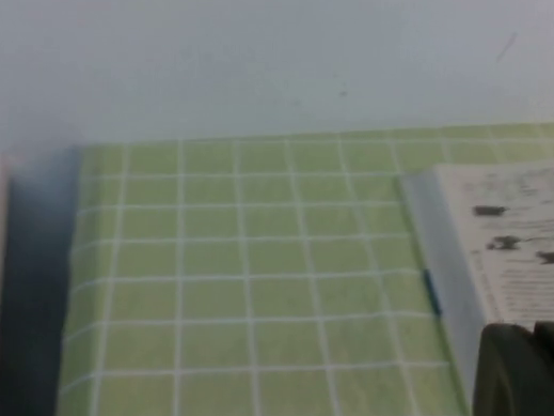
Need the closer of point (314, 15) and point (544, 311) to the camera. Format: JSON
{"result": "point (544, 311)"}

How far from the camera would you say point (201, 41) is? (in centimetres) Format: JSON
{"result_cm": 54.4}

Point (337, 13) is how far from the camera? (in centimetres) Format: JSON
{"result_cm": 54.6}

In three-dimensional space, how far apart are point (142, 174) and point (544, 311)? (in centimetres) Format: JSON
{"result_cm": 34.1}

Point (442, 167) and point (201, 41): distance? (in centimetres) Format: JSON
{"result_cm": 23.8}

